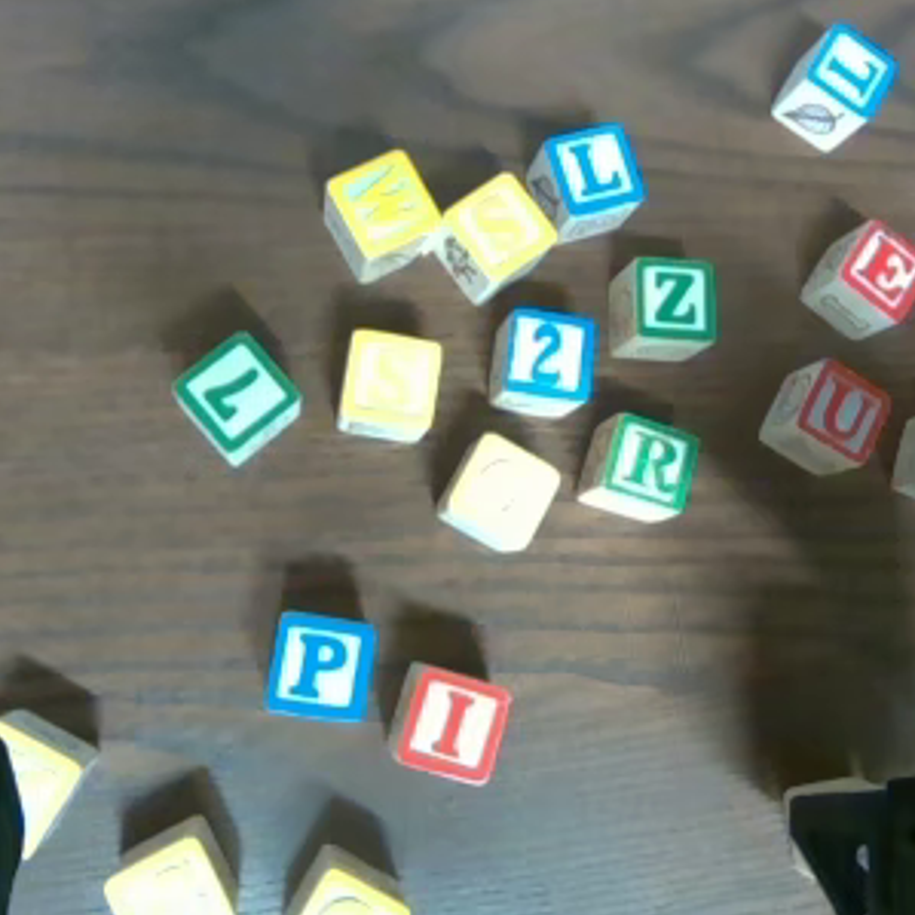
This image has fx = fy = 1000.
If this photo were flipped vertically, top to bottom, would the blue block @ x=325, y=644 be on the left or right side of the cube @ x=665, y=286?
Left.
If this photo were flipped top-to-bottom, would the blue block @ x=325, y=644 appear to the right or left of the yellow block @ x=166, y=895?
Right.
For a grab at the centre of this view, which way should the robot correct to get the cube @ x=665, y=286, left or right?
Right.
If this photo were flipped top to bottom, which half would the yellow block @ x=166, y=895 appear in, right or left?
Left.
